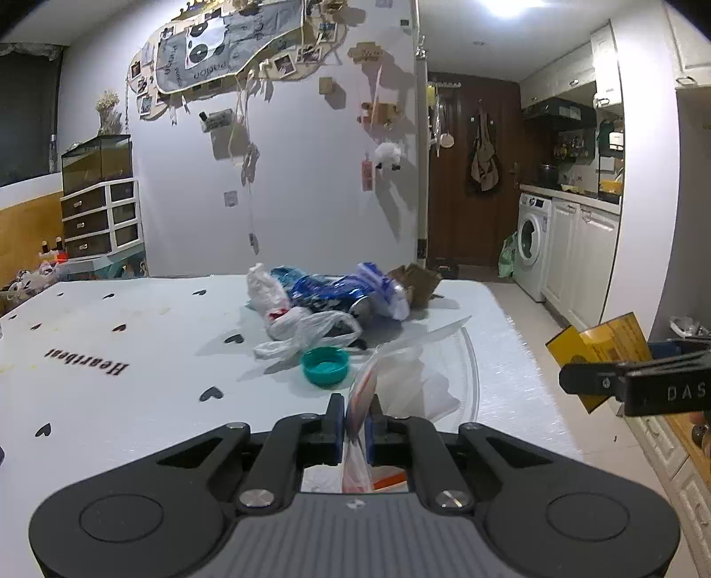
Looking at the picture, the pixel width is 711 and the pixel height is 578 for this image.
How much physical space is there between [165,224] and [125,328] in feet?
3.046

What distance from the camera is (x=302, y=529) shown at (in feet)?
0.169

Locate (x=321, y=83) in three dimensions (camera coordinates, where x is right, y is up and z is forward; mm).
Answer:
(-111, 796, 875)

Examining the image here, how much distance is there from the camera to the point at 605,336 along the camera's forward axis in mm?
187

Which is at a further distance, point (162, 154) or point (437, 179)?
point (437, 179)

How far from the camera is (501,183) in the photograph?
9.077ft

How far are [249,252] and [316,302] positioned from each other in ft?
2.947

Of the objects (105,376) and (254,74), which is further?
(254,74)

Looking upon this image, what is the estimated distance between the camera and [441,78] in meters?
2.399

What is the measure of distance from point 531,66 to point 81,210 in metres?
3.143

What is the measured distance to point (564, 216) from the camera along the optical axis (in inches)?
73.08

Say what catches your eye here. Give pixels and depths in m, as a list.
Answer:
- white table (133, 400): 0.295 m
- pack (599, 351): 0.181 m
- teal lid (324, 364): 0.354 m
- crumpled brown paper bag (417, 284): 0.480 m

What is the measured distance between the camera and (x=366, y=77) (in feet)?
2.809

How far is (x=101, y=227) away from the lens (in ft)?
3.186

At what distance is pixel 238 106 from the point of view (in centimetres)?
93.4

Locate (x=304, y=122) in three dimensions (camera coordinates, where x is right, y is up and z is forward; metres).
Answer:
(-0.169, 0.678, 0.948)

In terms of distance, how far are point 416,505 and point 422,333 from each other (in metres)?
0.371

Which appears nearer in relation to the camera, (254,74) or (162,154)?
(254,74)
